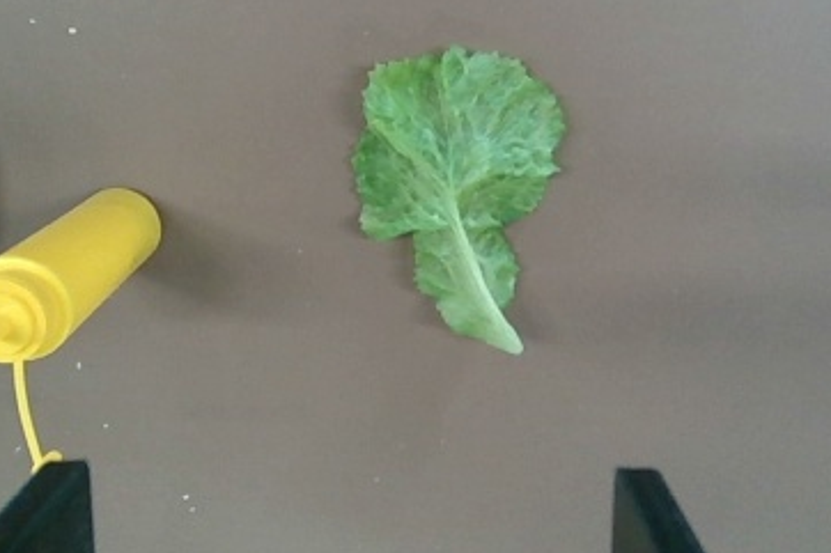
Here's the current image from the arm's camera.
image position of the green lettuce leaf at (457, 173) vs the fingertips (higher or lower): Higher.
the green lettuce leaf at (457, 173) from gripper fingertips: 32.7 cm.
